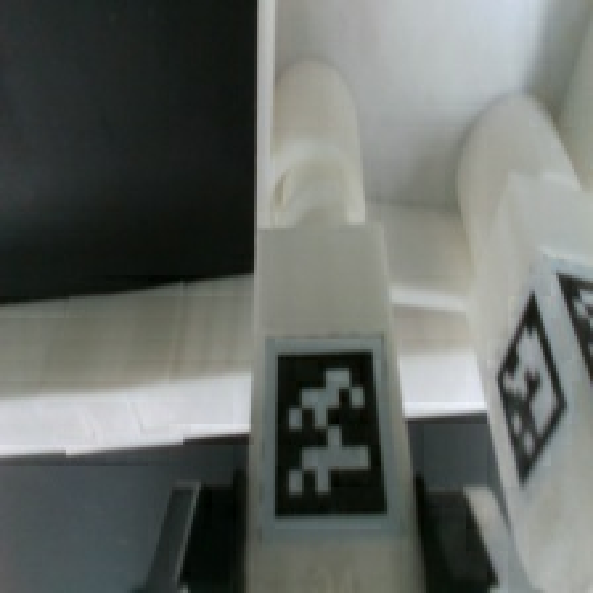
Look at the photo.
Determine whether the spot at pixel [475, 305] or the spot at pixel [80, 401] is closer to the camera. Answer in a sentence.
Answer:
For the spot at pixel [475, 305] versus the spot at pixel [80, 401], closer to the camera is the spot at pixel [475, 305].
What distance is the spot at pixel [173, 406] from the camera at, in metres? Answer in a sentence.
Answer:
From where the picture was taken, the spot at pixel [173, 406] is about 0.159 meters away.
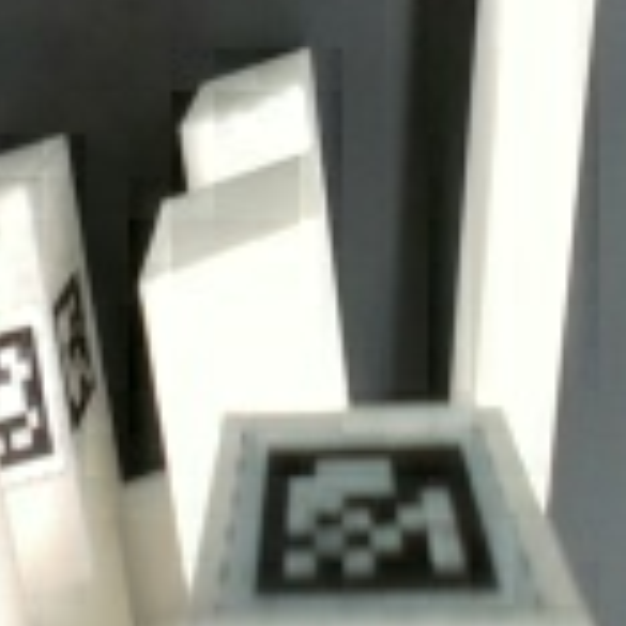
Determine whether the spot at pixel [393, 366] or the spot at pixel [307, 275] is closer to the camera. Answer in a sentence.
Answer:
For the spot at pixel [393, 366] versus the spot at pixel [307, 275], closer to the camera is the spot at pixel [307, 275].
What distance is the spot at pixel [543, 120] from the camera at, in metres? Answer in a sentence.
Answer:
From where the picture was taken, the spot at pixel [543, 120] is about 0.202 meters away.
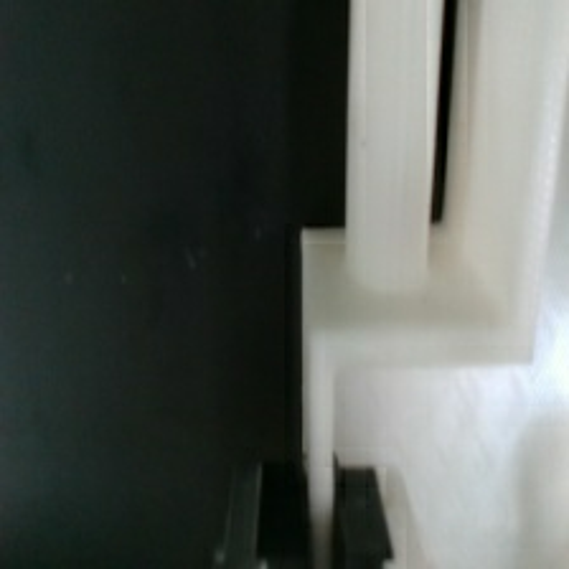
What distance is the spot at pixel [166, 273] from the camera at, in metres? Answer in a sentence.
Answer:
From where the picture was taken, the spot at pixel [166, 273] is about 0.090 meters away.
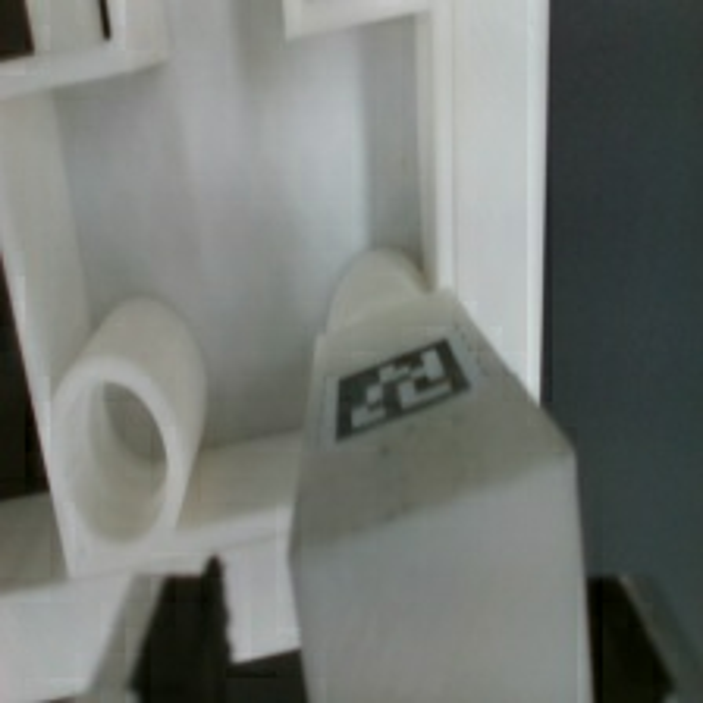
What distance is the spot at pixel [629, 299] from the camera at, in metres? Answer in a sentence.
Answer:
From where the picture was taken, the spot at pixel [629, 299] is about 0.152 meters away.
